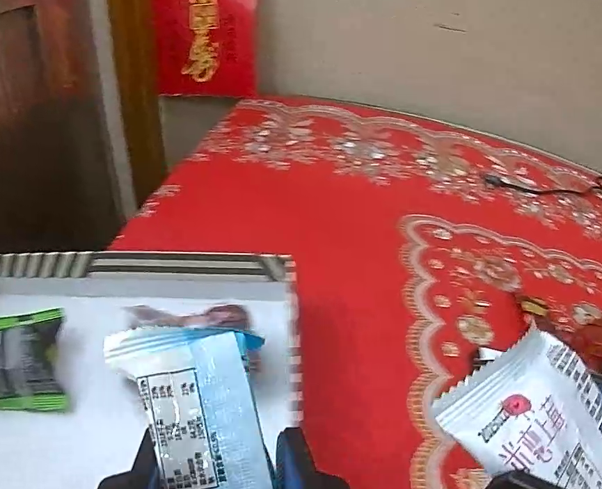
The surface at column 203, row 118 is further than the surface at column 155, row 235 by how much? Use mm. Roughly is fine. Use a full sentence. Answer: The extra depth of the surface at column 203, row 118 over the surface at column 155, row 235 is 379mm.
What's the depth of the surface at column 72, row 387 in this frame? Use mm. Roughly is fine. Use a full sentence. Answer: Looking through the camera, the surface at column 72, row 387 is about 201mm away.
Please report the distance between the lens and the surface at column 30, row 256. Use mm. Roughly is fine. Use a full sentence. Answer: The camera is separated from the surface at column 30, row 256 by 239mm.
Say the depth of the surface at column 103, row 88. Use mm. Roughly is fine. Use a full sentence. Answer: The depth of the surface at column 103, row 88 is 578mm.
